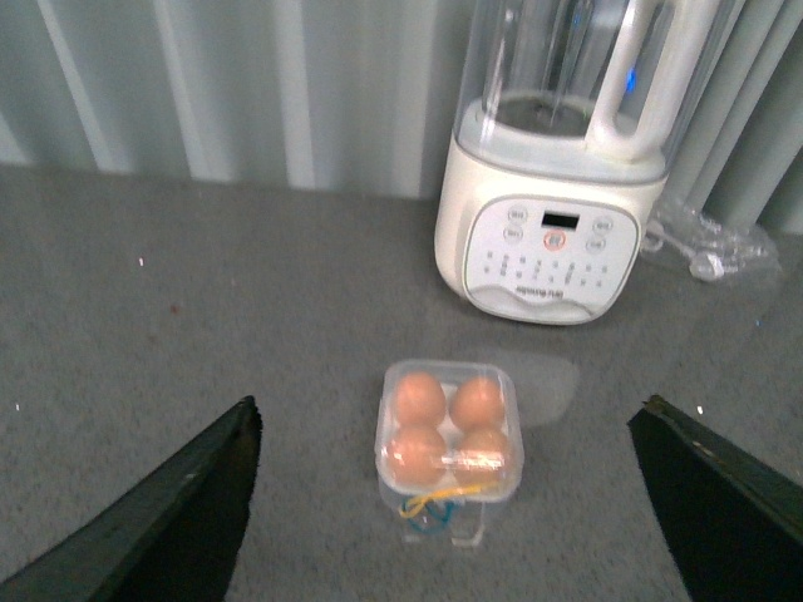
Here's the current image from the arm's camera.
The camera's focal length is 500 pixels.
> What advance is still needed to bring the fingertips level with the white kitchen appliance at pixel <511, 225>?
About 14.0 in.
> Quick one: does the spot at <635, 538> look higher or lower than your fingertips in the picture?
Lower.
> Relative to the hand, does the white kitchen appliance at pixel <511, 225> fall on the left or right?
Right.
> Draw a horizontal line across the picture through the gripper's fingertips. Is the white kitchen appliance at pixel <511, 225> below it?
No.
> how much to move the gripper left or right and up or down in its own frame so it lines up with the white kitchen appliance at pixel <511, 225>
Right: 3.6 in / down: 3.7 in.
